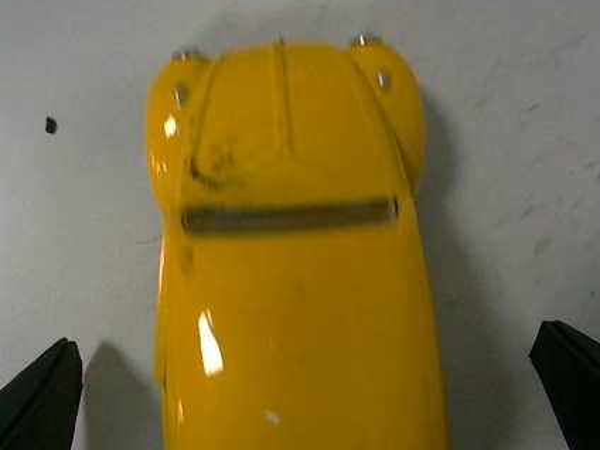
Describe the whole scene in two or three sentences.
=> A shiny yellow toy car sits on a plain grey surface, seen from above. Dark gripper tips show at the lower left and right edges, one on each side of it. There is a small black speck on the surface at the upper left.
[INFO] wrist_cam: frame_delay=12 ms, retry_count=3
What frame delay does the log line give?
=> 12 ms
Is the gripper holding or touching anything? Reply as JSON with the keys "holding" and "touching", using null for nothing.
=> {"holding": null, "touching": null}
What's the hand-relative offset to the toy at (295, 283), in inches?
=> right by 0.0 inches, up by 0.8 inches and back by 0.4 inches
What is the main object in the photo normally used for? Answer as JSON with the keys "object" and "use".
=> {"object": "yellow toy car", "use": "playing with or displaying"}
